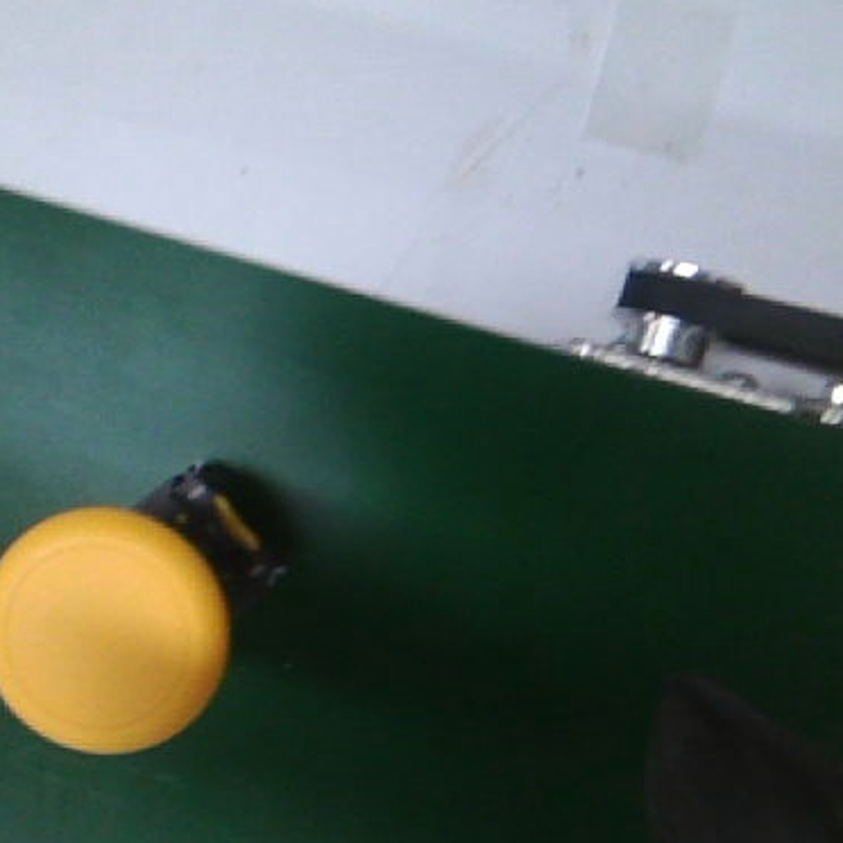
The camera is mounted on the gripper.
Projected onto the approach axis, the distance from the fingertips to the yellow button comes to 0.05 meters.
Centering the tool tip on the yellow button calls for a sideways translation of 0.03 meters left.
